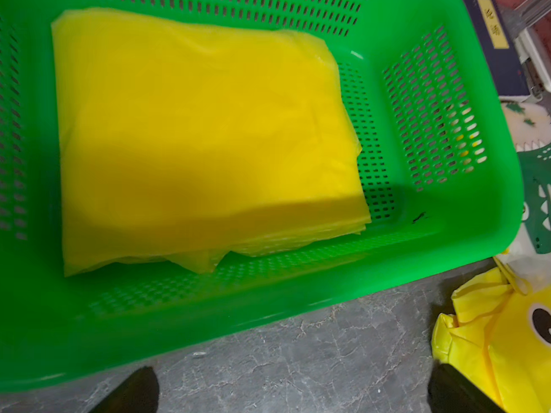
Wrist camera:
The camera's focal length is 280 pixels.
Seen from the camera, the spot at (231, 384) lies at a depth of 20 cm.
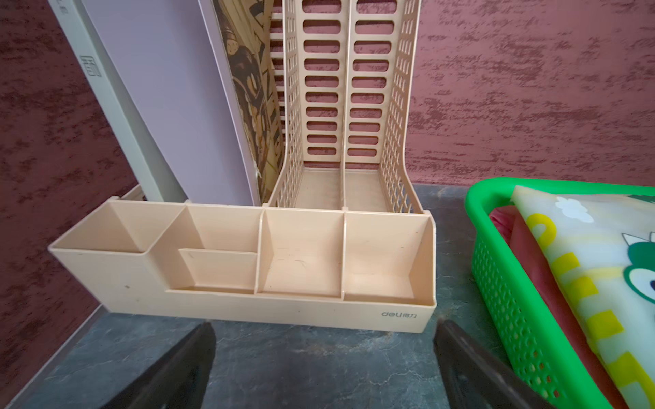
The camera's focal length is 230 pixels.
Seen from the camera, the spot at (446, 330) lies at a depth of 9 cm.
